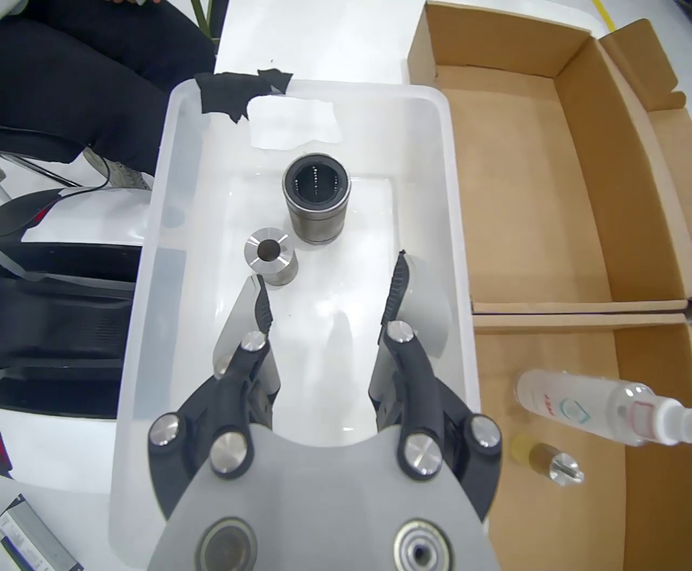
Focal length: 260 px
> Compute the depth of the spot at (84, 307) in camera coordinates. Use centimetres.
In camera coordinates, the spot at (84, 307) has a depth of 50.4 cm.
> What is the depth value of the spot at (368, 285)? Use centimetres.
Seen from the camera, the spot at (368, 285) lies at a depth of 24.7 cm.
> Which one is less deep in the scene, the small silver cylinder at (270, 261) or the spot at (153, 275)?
Looking at the small silver cylinder at (270, 261) and the spot at (153, 275), the camera sits closer to the spot at (153, 275).
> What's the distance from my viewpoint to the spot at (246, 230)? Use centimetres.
The distance from the camera to the spot at (246, 230) is 25.3 cm.
